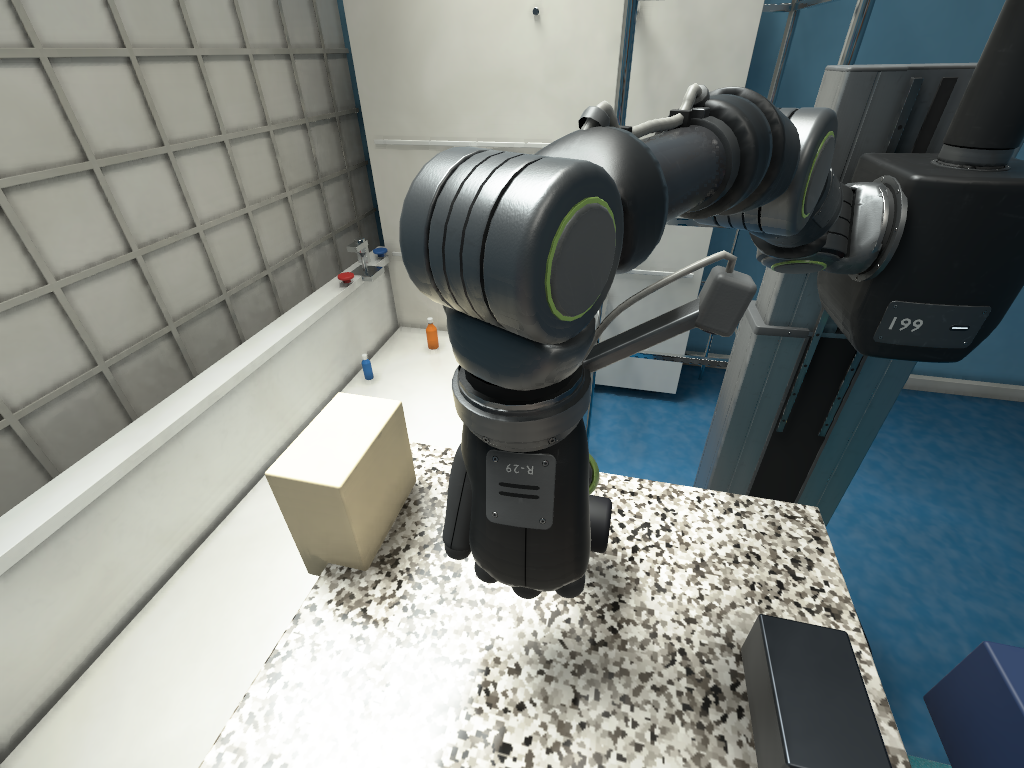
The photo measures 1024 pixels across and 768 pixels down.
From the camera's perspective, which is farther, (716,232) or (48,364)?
(716,232)

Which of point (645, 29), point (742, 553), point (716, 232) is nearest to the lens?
point (742, 553)

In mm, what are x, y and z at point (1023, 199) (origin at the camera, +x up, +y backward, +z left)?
(186, -478, -516)

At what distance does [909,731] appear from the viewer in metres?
1.02

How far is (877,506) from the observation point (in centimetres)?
151.6

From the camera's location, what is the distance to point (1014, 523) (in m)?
1.45

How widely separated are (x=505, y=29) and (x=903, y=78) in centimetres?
115.4

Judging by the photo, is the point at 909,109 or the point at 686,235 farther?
the point at 686,235

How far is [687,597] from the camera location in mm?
351

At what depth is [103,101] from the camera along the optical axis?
1.05 metres

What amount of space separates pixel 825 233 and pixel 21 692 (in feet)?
4.73

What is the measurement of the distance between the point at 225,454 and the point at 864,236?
1381 millimetres

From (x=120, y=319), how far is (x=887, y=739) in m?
1.50

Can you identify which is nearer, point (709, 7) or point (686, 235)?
point (709, 7)

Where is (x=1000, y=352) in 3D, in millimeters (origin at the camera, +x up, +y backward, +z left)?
(126, -1904, -1959)

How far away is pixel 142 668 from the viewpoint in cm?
92.9

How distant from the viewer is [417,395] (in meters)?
1.66

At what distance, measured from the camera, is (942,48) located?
4.779 feet

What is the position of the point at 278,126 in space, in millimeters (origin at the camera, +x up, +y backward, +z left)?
(839, -1546, 760)

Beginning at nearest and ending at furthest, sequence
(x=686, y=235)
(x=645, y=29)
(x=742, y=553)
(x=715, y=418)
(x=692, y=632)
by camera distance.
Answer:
(x=692, y=632) < (x=742, y=553) < (x=715, y=418) < (x=645, y=29) < (x=686, y=235)

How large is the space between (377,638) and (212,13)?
65.83 inches

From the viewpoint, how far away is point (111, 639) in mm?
992

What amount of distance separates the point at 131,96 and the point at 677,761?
156.3 centimetres
